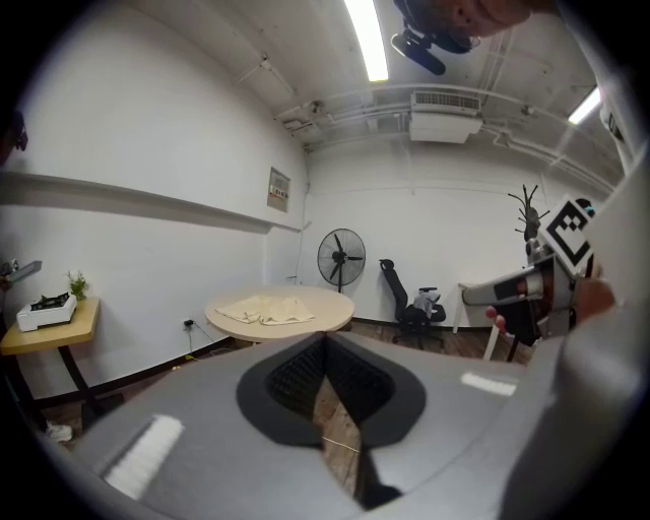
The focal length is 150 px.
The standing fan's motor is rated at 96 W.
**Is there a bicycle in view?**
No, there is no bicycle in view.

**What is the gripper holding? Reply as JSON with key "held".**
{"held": null}

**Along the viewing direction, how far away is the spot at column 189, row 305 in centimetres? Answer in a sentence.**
The spot at column 189, row 305 lies at roughly 103 cm from the camera.

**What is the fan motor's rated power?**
96 W

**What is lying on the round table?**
A cream-coloured piece of fabric is lying on the round table.

